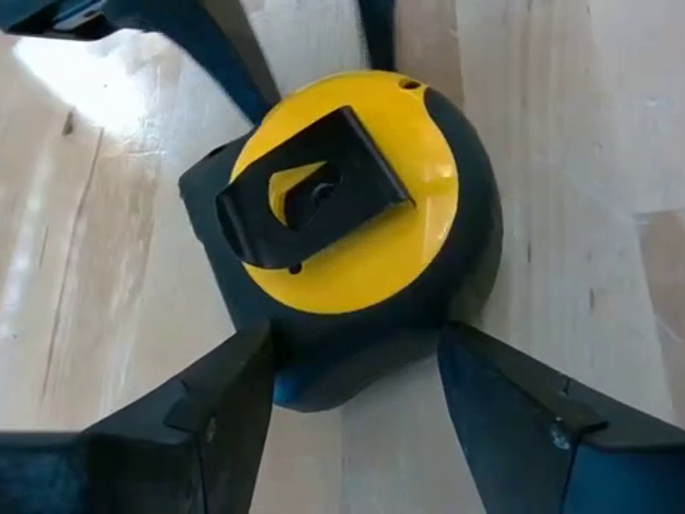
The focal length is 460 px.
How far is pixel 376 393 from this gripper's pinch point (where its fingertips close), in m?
0.040

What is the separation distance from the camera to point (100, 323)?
7.38 inches

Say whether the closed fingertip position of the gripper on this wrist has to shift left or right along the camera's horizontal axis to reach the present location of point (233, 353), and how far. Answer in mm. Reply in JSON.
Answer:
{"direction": "left", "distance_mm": 25}

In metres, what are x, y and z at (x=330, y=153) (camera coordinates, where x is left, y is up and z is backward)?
(0.003, 0.024, -0.108)

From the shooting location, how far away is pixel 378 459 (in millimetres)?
136

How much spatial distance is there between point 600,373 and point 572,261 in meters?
0.032

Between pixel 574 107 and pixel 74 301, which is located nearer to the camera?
pixel 574 107

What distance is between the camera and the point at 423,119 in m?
0.111

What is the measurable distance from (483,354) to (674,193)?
0.090 meters

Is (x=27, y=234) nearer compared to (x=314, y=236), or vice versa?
(x=314, y=236)

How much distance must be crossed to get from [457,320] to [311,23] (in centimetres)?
15.3

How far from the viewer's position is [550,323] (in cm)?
13.3

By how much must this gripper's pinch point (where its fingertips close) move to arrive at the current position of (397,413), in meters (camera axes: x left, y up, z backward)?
(-0.011, -0.027, -0.029)

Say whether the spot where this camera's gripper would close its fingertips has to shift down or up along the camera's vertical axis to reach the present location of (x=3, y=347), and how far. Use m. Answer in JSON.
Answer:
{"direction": "down", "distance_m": 0.021}

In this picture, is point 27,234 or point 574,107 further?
point 27,234

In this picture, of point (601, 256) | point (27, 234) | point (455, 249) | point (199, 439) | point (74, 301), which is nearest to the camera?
point (199, 439)

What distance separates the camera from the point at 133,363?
17.6cm

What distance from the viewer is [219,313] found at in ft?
0.558

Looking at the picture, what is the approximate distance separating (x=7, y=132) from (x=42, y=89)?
0.032 meters

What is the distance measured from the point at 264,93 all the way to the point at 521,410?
5.06 inches

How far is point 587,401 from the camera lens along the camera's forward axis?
0.068 metres

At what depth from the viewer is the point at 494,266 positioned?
0.389ft

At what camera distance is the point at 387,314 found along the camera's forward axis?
0.104 meters

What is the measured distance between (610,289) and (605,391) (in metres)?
0.028

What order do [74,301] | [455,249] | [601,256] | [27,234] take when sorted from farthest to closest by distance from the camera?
[27,234], [74,301], [601,256], [455,249]

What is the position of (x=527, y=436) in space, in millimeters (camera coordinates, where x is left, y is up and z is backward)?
(-28, -27, -71)

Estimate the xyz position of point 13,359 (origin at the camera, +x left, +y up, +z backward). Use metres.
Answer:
(0.147, -0.046, -0.198)
